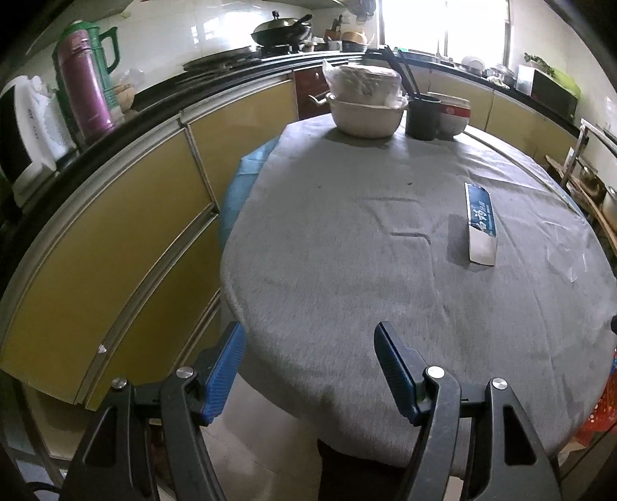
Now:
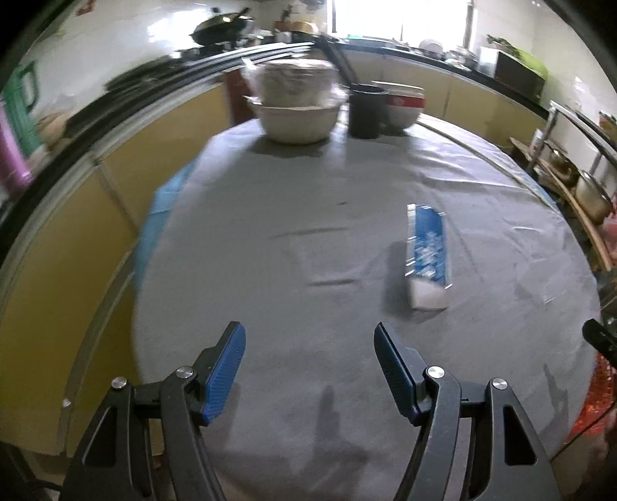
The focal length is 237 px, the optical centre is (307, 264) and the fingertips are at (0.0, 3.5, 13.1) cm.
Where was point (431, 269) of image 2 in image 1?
[486, 224]
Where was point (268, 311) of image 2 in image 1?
[357, 248]
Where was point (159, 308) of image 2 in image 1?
[252, 242]
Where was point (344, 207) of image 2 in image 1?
[411, 186]
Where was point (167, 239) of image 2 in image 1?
[257, 193]
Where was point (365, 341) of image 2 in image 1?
[435, 278]
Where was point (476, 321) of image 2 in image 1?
[516, 280]
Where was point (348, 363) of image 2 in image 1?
[423, 292]
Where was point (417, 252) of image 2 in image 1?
[474, 212]
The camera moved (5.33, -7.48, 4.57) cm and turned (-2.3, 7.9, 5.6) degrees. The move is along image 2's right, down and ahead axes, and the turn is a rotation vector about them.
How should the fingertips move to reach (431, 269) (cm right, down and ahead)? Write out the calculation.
Same point in image 1: (486, 224)
Lens distortion: too large to triangulate
Depth by eye: about 18.1 cm
Right of the camera: about 10.5 cm
Down from the camera: about 0.5 cm
From the fingertips = (right, down, depth) - fingertips = (10.5, 0.5, 18.1) - (0.0, 3.5, 13.1) = (10.5, -3.0, 5.0) cm
Between the fingers? no
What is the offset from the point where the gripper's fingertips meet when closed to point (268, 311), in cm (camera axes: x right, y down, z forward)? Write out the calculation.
Same point in image 1: (357, 248)
Lens distortion: small
With the camera's turn undone = (357, 248) rotated by (2.3, -7.9, -5.6) degrees = (322, 236)
Disparity in y = 236 - 311 = -75 px
Pixels from centre = 236 - 264 = -28 px
Depth = (focal length * move down - pixels from centre * move ahead) / disparity = (237 * (-7.48) - (-28) * 4.57) / (-75) = (-1772.76 - (-127.96)) / (-75) = -1644.8 / (-75) = 21.9 cm
Right of the camera = (x - centre x) * depth / focal length = (268 - 307) * 21.9 / 237 = -3.6 cm
Down from the camera = (y - centre y) * depth / focal length = (311 - 264) * 21.9 / 237 = 4.3 cm
From the fingertips = (right, down, depth) - fingertips = (-3.6, 4.3, 21.9) - (0.0, 3.5, 13.1) = (-3.6, 0.8, 8.8) cm
Between the fingers? no
